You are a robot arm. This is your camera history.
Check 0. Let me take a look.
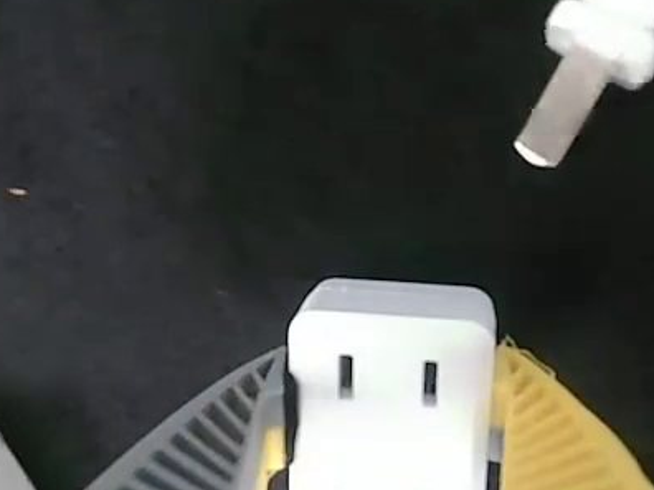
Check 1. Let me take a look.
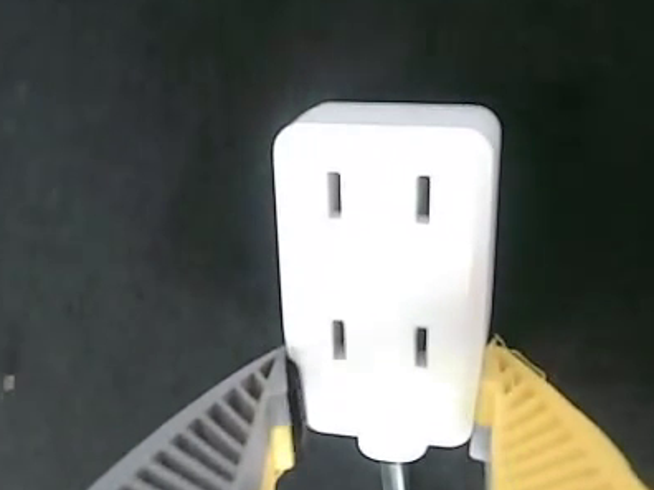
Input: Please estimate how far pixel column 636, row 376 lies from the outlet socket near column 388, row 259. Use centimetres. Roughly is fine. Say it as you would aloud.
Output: five centimetres
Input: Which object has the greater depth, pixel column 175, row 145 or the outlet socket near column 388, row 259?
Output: pixel column 175, row 145
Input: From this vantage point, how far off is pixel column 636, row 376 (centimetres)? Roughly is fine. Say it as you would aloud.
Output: twelve centimetres
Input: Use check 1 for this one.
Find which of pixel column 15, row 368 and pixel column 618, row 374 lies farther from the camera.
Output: pixel column 15, row 368
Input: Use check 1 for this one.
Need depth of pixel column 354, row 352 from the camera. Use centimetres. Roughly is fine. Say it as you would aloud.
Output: eleven centimetres
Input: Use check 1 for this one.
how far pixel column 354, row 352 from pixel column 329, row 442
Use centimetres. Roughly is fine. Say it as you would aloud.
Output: four centimetres
